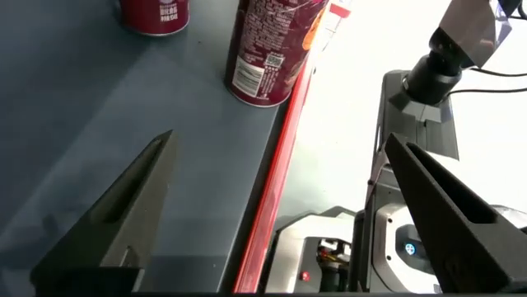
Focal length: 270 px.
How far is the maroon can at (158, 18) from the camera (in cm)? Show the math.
True span ≈ 5.8 cm
Edges: (122, 18), (188, 18)
Apparent span = 188 − 122 = 66 px
Distance from the camera = focal length × true span ÷ apparent span = 270 × 5.8 ÷ 66 = 23.7 cm
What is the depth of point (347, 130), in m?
1.433
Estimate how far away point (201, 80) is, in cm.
24.8
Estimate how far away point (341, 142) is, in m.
1.400
